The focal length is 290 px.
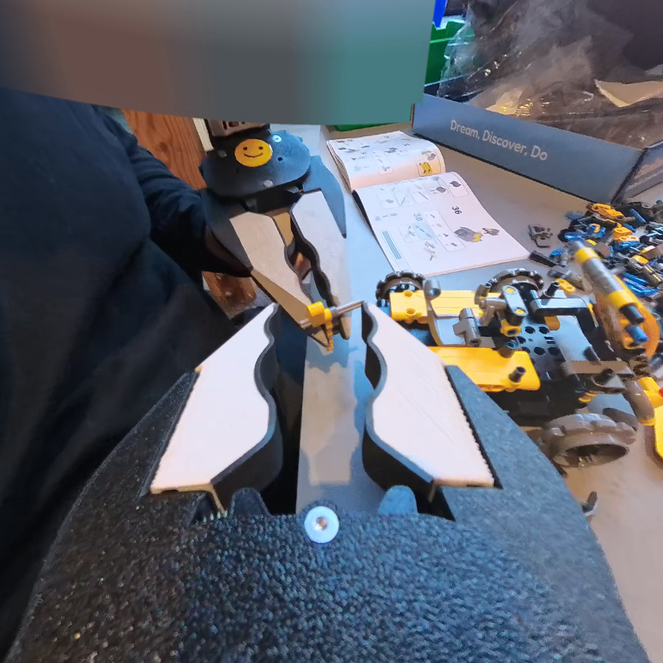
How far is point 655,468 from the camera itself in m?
0.16

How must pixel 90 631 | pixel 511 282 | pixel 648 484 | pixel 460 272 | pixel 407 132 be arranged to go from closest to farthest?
pixel 90 631, pixel 648 484, pixel 511 282, pixel 460 272, pixel 407 132

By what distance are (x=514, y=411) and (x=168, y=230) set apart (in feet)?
1.11

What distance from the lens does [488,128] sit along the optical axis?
39.0 cm

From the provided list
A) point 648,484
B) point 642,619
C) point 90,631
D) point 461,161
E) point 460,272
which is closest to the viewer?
point 90,631

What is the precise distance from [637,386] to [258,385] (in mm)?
193

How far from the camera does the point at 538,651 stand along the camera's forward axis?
0.128 ft

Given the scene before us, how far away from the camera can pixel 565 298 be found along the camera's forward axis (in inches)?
7.48

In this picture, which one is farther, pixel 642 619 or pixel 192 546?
pixel 642 619

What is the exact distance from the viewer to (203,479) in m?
0.06

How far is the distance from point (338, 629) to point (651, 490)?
0.663 feet

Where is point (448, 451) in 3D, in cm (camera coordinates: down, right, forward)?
(2.8, 2.7, 6.9)

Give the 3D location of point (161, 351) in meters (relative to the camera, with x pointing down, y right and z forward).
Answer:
(0.014, -0.122, 0.207)

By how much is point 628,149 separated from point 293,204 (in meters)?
0.33

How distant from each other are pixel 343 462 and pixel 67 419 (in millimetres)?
149

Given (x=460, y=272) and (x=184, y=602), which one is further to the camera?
(x=460, y=272)

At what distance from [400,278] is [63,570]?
212 mm

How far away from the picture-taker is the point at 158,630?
0.128ft

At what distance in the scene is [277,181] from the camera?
19.5 cm

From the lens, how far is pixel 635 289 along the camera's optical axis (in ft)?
0.78

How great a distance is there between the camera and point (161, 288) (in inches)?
9.44

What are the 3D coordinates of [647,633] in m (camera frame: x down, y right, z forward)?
(0.123, 0.128, 0.121)

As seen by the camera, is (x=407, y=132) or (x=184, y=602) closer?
(x=184, y=602)
